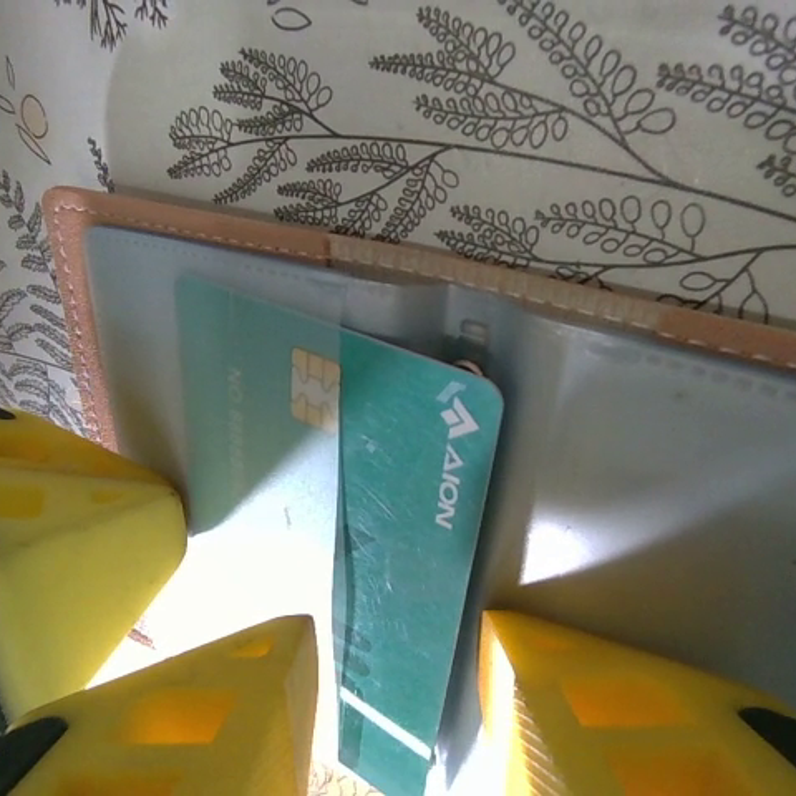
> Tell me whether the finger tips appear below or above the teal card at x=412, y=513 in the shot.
In the shot, the finger tips are below the teal card at x=412, y=513.
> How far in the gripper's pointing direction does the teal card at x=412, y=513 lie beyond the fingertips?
Estimated 0.006 m.
